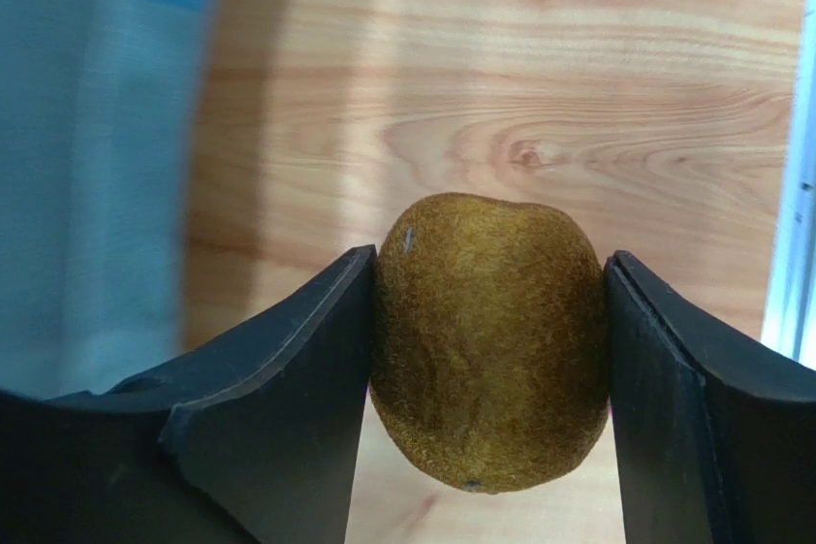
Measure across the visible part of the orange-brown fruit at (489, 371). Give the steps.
Actual span ≈ 6.0 cm
Opposite edges: (484, 491), (498, 201)
Span in pixels = sqrt((498 - 484)^2 + (491 - 201)^2) = 290 px
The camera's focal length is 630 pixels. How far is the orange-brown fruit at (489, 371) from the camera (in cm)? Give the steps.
Distance from the camera = focal length * actual span / span in pixels = 630 * 6.0 / 290 = 13.0 cm
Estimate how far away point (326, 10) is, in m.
0.216
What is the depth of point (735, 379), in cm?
7.6
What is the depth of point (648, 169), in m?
0.206
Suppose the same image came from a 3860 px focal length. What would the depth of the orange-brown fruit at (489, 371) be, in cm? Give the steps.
Distance from the camera = focal length * actual span / span in pixels = 3860 * 6.0 / 290 = 79.9 cm
